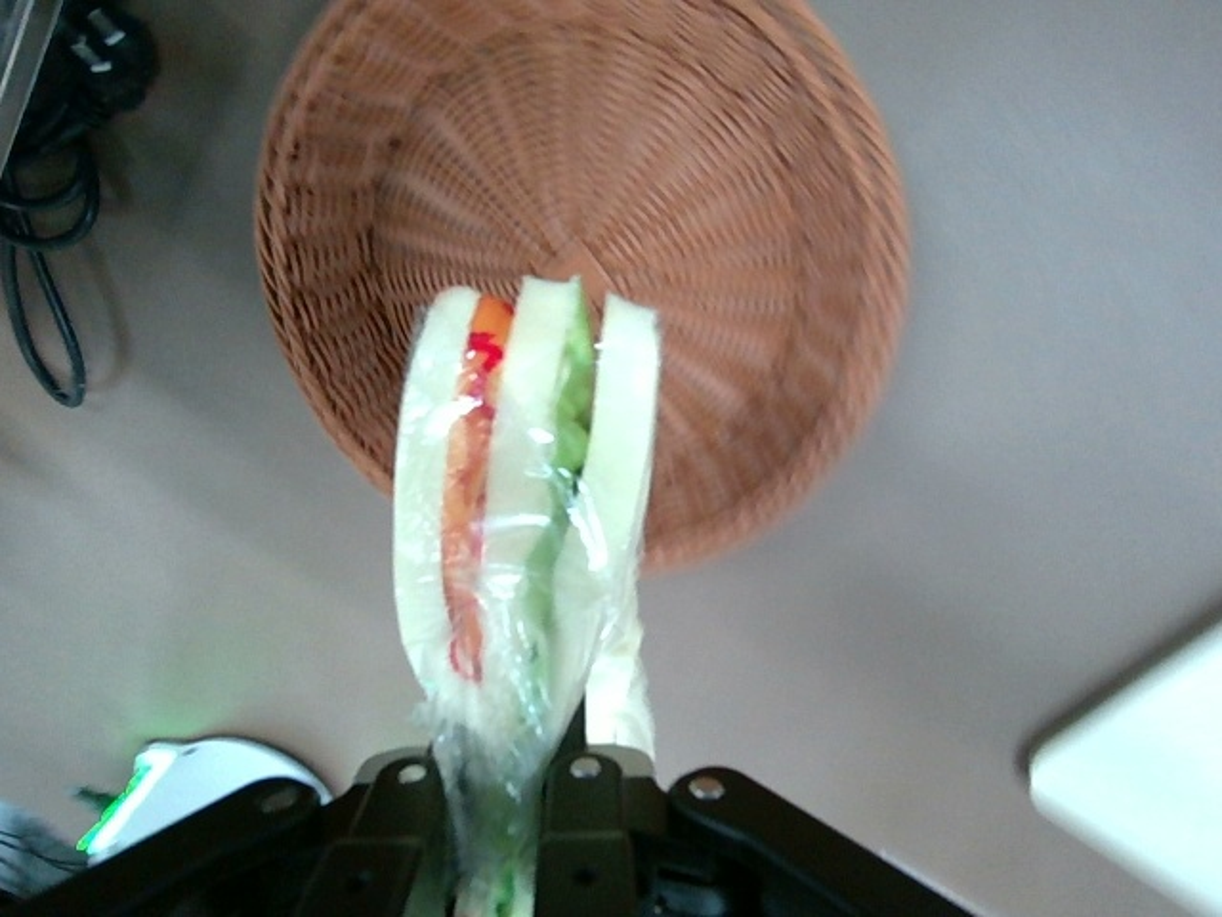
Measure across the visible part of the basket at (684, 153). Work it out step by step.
Actual span: about 29.4 cm
Edge pixels: (264, 285), (904, 285)
Apparent span = 904 - 264 = 640 px
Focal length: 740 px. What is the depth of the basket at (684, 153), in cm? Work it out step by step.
Depth = focal length * actual span / apparent span = 740 * 29.4 / 640 = 34.0 cm
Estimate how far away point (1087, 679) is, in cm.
44.2
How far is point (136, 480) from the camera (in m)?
0.484
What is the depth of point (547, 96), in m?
0.342
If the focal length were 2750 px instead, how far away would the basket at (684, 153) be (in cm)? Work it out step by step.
Depth = focal length * actual span / apparent span = 2750 * 29.4 / 640 = 126.3 cm
